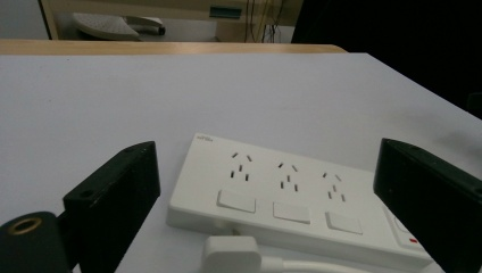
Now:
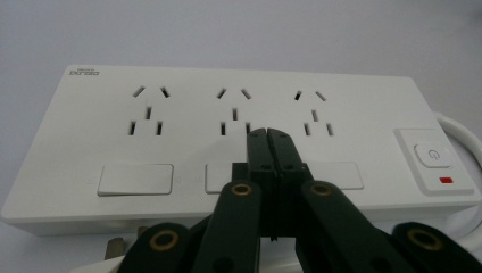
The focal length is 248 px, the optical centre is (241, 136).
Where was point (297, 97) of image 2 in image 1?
[324, 176]
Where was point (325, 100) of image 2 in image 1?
[341, 181]
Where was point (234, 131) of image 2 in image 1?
[288, 187]
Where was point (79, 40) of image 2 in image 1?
[188, 117]
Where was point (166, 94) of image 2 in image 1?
[250, 160]
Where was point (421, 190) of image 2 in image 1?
[397, 243]
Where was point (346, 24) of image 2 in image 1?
[354, 137]
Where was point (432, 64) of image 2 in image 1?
hidden
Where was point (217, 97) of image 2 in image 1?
[278, 167]
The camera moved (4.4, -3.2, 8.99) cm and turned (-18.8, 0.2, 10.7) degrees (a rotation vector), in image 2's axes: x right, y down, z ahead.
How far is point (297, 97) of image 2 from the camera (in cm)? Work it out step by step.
Same point in image 1: (324, 176)
Lens distortion: small
Without the rotation = (324, 176) rotated by (18.8, -0.2, -10.7) degrees = (322, 78)
Shift in x = 322 - 297 = 25 px
Pixels from centre = 322 - 241 = 81 px
Depth = (focal length * move right - pixels from centre * move ahead) / shift = (248 * 4.4 - 81 * 8.99) / 25 = (1091.2 - 728.19) / 25 = 363.01 / 25 = 14.5 cm
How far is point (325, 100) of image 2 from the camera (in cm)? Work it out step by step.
Same point in image 1: (341, 181)
Lens distortion: small
Without the rotation = (341, 181) rotated by (18.8, -0.2, -10.7) degrees = (340, 80)
Shift in y = 80 - 100 = -20 px
Pixels from centre = 80 - 136 = -56 px
Depth = (focal length * move down - pixels from centre * move ahead) / shift = (248 * (-3.2) - (-56) * 8.99) / (-20) = (-793.6 - (-503.44)) / (-20) = -290.16 / (-20) = 14.5 cm
